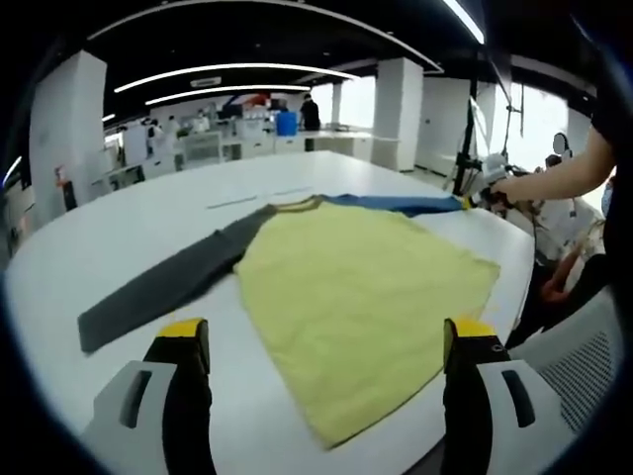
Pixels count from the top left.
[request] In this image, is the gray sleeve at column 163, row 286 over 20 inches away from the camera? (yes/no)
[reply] no
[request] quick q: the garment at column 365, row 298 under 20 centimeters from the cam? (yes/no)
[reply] no
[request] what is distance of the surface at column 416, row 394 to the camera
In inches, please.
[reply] 5.3 inches
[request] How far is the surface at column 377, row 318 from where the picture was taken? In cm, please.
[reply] 21.5 centimeters
